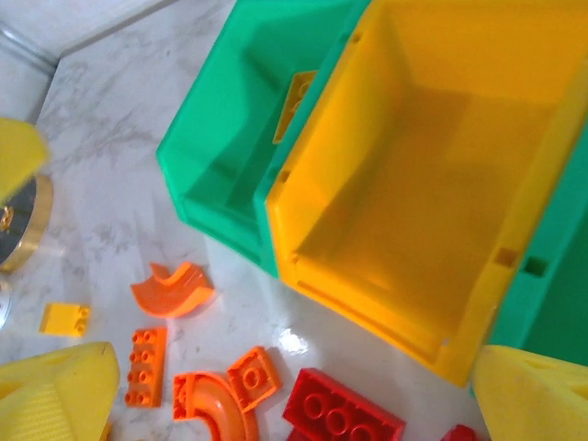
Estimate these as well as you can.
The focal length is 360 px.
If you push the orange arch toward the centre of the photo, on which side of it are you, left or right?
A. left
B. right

A

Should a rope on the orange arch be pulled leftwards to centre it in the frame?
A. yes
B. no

B

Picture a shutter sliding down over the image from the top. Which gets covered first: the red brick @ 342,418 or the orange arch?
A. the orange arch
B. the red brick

A

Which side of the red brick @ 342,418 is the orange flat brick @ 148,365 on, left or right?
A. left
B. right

A

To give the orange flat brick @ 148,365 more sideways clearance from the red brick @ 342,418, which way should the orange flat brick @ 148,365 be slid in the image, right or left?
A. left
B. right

A

